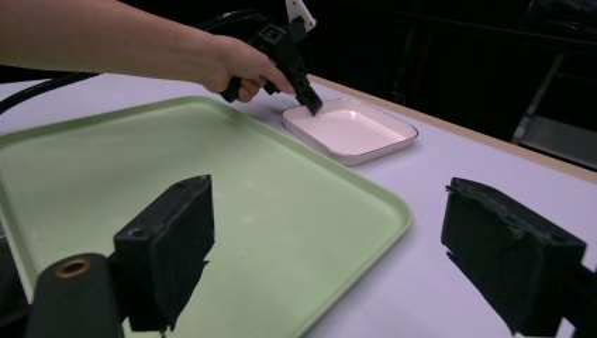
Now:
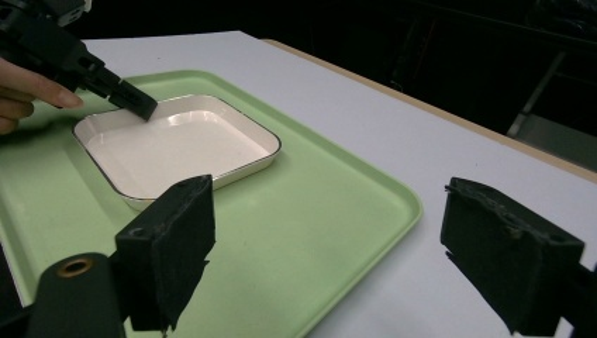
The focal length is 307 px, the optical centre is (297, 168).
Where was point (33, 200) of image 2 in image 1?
[47, 224]
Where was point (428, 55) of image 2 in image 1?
[428, 65]
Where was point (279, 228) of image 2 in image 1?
[275, 240]
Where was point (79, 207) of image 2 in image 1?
[89, 229]
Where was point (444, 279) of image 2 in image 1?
[436, 281]
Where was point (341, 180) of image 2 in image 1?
[335, 192]
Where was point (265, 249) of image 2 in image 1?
[261, 260]
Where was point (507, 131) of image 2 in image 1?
[512, 136]
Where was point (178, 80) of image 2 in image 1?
[180, 106]
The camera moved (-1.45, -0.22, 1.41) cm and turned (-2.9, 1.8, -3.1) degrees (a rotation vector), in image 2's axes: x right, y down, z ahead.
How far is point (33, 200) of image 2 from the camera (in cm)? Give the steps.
Same point in image 1: (47, 224)
Lens distortion: small
Without the rotation = (47, 224) rotated by (2.9, -1.8, 3.1) degrees = (30, 195)
Disparity in y = 195 − 200 = -5 px, too small to triangulate
Depth by eye ≈ 22.4 cm
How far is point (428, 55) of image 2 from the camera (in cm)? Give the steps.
Same point in image 1: (428, 65)
Lens distortion: small
Without the rotation = (428, 65) rotated by (2.9, -1.8, 3.1) degrees = (425, 56)
Disparity in x = 425 − 428 = -3 px, too small to triangulate
Depth by eye ≈ 166.8 cm
